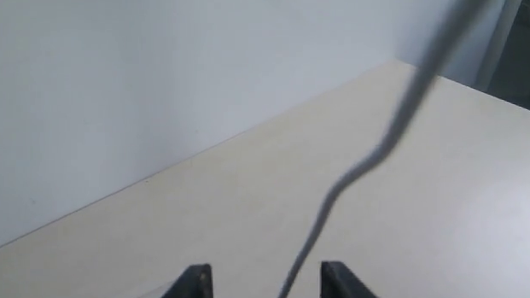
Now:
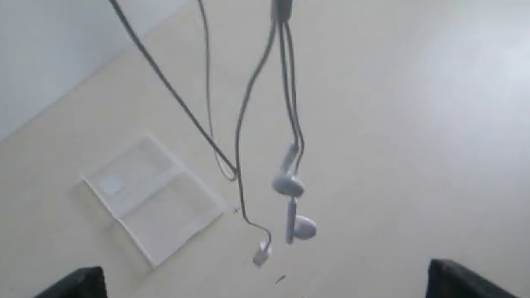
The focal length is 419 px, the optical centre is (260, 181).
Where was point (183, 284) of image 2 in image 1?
out of view
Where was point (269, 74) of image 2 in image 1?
[339, 226]
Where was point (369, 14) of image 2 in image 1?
[457, 180]
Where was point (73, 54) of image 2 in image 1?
[126, 157]
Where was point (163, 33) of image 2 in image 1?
[225, 150]
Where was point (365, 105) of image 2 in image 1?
[458, 297]
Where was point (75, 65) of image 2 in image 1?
[124, 168]
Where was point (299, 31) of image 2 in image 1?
[377, 181]
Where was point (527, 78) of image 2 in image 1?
out of view
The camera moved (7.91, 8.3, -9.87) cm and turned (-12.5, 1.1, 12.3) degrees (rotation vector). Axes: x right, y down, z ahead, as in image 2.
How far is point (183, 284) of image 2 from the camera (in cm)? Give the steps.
In image 1: out of view, so can't triangulate
Depth by eye ~ 47.3 cm
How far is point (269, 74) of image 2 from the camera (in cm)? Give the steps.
In image 1: (339, 226)
Lens distortion: small
Without the rotation = (339, 226) rotated by (12.5, -1.1, -12.3) degrees = (329, 118)
Shift in x = 329 - 269 = 60 px
Pixels from centre = 329 - 260 = 69 px
Depth = (focal length * move right - pixels from centre * move ahead) / shift = (419 * 7.91 - 69 * (-9.87)) / 60 = (3314.29 - (-681.03)) / 60 = 3995.32 / 60 = 66.6 cm
